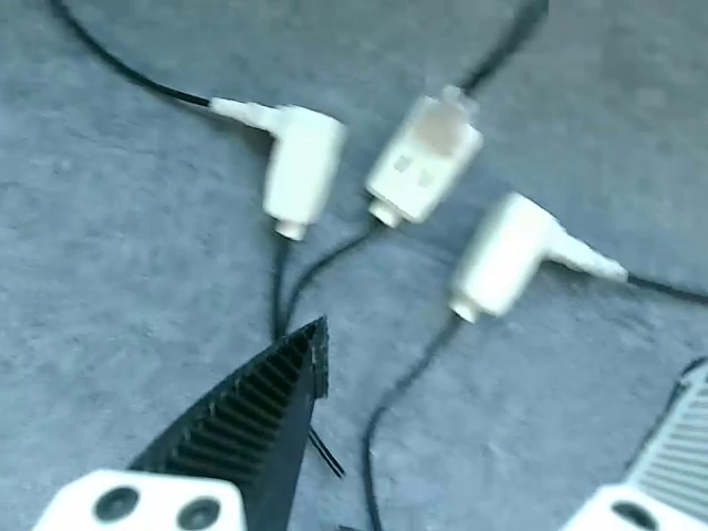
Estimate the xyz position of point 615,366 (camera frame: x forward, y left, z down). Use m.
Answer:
(0.238, -0.124, 0.048)

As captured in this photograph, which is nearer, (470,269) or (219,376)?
(470,269)

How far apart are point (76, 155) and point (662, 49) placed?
0.926ft

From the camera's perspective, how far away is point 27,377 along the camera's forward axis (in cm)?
26.7

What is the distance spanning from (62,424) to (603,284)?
284mm

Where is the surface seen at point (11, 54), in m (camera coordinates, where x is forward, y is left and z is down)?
(0.252, 0.173, -0.107)

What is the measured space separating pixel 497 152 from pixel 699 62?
0.097 m

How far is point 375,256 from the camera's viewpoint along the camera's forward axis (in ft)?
0.799

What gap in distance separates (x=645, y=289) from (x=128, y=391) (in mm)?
261

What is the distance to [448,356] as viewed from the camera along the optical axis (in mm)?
245

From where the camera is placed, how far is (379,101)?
0.777ft

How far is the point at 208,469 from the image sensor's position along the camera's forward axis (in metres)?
0.083

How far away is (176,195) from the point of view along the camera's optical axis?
0.250m

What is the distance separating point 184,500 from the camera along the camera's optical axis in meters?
0.072

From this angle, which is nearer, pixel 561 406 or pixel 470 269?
pixel 470 269

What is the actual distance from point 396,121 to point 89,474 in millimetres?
244

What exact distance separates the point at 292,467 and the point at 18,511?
26.0 centimetres

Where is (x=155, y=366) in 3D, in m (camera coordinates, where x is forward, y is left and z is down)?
(0.260, 0.103, 0.052)

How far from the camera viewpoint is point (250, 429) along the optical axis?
3.67 inches

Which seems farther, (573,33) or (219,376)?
(219,376)

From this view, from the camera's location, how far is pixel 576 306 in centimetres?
23.7
